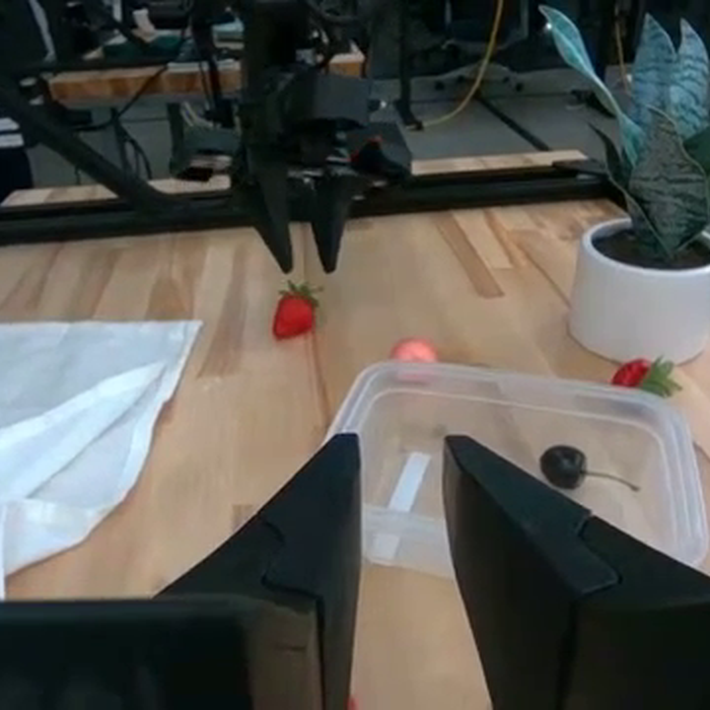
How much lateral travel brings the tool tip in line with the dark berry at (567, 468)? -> right 10 cm
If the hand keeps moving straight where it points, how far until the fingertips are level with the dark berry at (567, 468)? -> 21 cm
